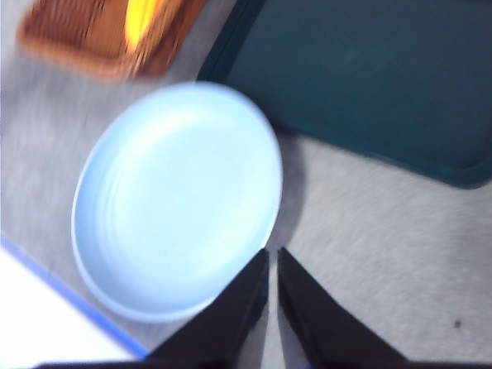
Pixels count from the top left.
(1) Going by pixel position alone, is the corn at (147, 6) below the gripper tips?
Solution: no
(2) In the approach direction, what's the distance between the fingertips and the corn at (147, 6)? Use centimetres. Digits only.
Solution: 27.4
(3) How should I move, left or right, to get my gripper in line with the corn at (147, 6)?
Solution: left
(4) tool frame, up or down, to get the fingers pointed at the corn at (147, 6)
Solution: up
